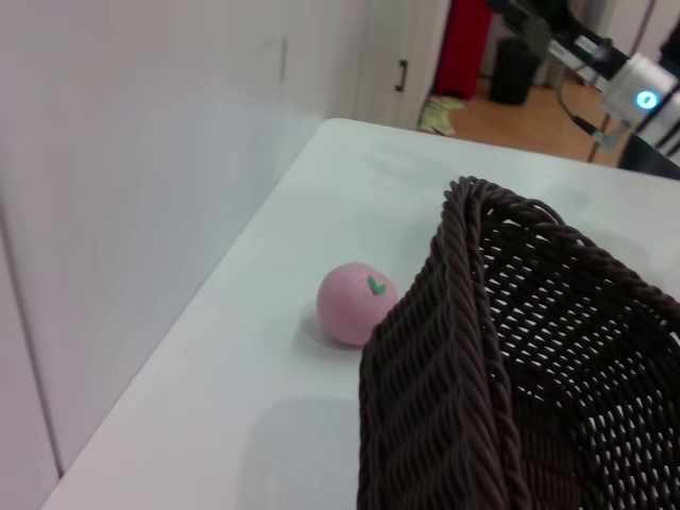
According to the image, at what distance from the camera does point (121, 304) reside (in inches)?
18.21

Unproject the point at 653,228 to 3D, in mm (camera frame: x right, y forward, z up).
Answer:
(407, 830, 37)

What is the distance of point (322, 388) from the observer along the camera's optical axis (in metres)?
0.517

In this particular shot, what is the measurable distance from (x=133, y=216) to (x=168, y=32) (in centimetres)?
12.8

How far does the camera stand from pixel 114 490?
1.352ft

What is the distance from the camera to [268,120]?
69.4cm

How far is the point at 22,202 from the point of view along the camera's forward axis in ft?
1.104

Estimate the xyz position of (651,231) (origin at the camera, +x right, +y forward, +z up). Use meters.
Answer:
(0.402, 0.824, 0.034)

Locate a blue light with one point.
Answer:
(648, 100)

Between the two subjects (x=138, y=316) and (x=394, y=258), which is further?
(x=394, y=258)

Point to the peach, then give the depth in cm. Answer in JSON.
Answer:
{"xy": [353, 304], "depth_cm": 53.1}

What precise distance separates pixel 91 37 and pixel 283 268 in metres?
0.322

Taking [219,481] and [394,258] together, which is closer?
[219,481]

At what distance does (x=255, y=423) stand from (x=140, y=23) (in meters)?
0.285

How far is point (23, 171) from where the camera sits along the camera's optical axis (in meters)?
0.332

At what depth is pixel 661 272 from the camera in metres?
0.754

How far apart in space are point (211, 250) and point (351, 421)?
0.218 meters

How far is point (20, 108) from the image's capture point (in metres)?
0.318

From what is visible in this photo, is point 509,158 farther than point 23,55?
Yes
